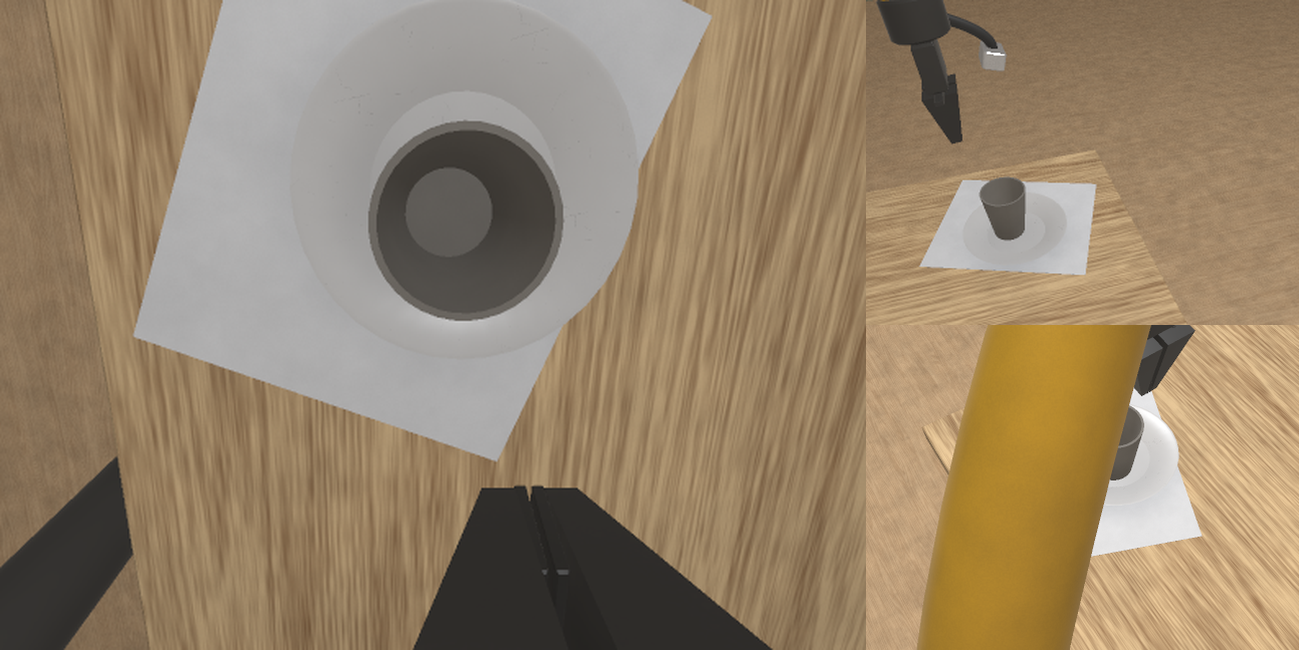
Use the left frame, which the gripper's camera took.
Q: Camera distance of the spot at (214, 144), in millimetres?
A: 264
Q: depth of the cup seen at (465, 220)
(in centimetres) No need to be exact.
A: 27
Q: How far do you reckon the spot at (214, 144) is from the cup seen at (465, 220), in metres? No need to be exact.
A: 0.13
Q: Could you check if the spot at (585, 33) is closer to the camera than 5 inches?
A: No.
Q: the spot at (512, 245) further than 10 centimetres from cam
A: Yes.
